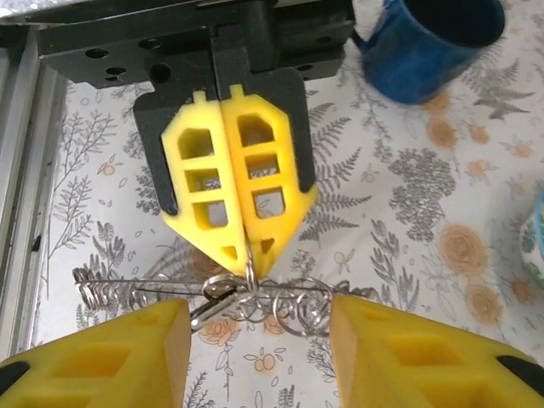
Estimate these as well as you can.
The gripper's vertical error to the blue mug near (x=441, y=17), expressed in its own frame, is 4.6 centimeters up.
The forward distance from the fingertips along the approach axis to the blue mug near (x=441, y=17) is 29.6 centimeters.
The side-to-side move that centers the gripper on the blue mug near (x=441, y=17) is 16.5 centimeters right.
